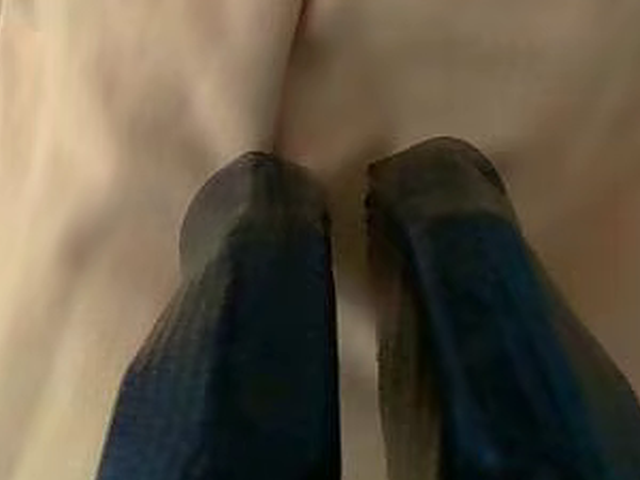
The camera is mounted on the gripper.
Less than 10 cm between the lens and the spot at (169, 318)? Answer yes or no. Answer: yes
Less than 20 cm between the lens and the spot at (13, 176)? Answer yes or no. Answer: yes
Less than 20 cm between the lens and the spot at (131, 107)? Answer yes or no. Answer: yes
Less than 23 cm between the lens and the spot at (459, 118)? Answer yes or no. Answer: yes
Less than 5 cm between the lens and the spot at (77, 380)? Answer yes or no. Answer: no
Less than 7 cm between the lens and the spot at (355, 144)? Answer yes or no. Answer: no
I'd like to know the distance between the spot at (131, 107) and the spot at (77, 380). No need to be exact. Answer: Straight line: 4 cm.
